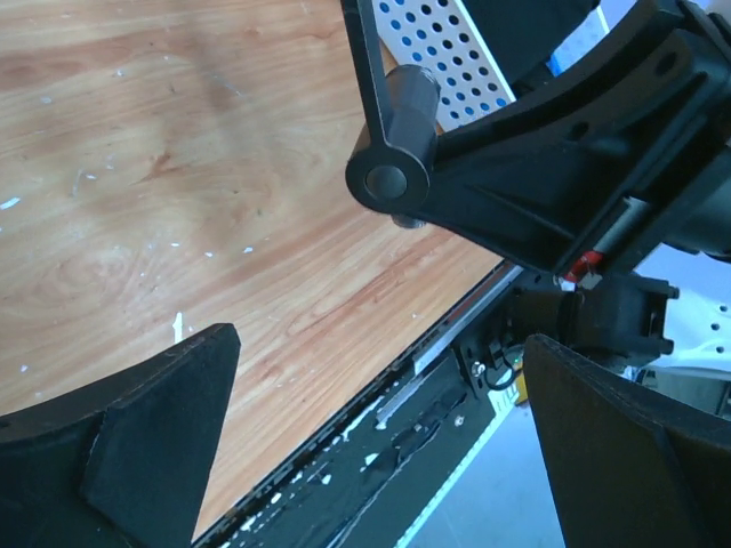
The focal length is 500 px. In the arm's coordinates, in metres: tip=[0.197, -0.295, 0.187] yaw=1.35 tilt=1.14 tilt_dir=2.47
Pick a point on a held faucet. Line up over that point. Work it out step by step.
Held faucet: at (391, 171)
Going straight down, the gripper lands at: (165, 326)
Error right in the picture: about 0.010 m
Error up in the picture: about 0.056 m
Picture right, in the arm's axes = (cos(yaw), sin(yaw)) = (cos(1.35), sin(1.35)) = (0.219, 0.976)
Picture up, in the arm's axes = (-sin(yaw), cos(yaw)) = (-0.976, 0.219)
Move = error right * picture right + error up * picture up = 0.010 * (0.219, 0.976) + 0.056 * (-0.976, 0.219) = (-0.052, 0.022) m
Goal = tip + move = (0.197, -0.295) + (-0.052, 0.022) = (0.145, -0.273) m
Distance to move = sqrt((-0.052)^2 + 0.022^2) = 0.056 m
Lined up before the move (within 0.02 m)? 0.056 >= 0.02, so no
